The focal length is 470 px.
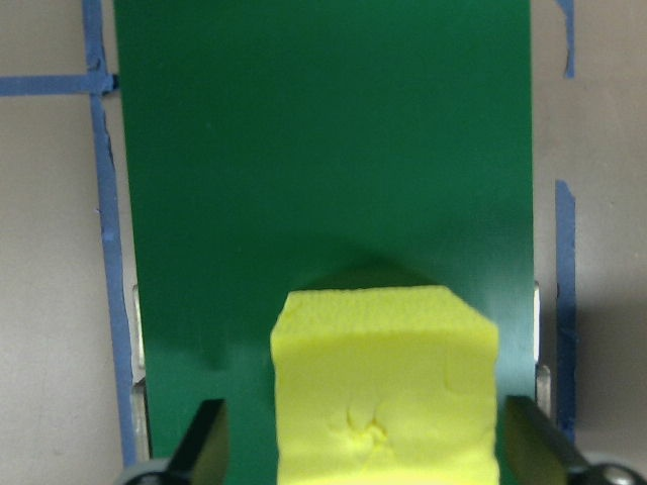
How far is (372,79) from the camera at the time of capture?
168mm

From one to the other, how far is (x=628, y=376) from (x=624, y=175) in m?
0.109

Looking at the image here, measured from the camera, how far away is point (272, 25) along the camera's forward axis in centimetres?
16.8

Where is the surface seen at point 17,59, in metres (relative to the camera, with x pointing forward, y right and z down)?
(0.240, -0.160, -0.095)

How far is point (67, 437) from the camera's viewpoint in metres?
0.260

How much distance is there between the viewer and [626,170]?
24.2 cm

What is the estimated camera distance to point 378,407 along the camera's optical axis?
13.3 centimetres

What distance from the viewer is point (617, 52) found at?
0.237 m

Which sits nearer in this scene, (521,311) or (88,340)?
(521,311)

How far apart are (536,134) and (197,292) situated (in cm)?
18.5

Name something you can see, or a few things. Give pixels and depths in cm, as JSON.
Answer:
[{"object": "yellow block", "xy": [383, 393], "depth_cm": 13.3}]

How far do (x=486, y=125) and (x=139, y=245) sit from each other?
5.33 inches

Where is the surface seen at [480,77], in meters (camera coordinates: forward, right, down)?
(0.167, 0.055, -0.059)

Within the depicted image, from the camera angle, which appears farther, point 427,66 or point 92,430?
point 92,430

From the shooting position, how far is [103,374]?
256 mm

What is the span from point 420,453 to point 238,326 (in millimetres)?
80

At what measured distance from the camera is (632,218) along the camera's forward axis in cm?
24.5
